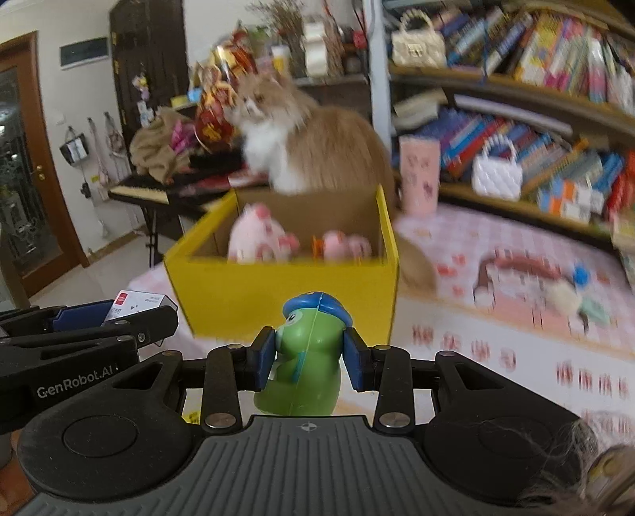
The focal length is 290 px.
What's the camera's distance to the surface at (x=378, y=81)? Somewhere near 59.6 centimeters.
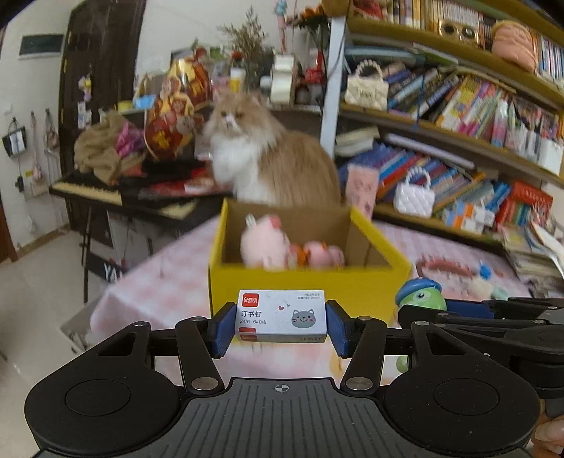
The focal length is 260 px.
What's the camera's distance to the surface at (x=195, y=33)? Somewhere near 91.3 centimeters.
